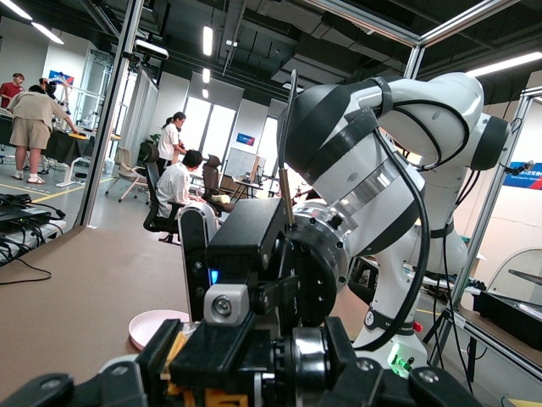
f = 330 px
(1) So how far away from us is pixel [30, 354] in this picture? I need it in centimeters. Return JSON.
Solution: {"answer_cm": 55.8}
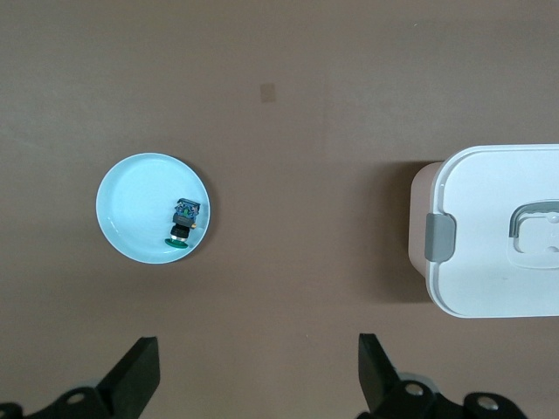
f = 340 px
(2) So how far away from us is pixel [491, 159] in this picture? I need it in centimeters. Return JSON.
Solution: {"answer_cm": 42.7}
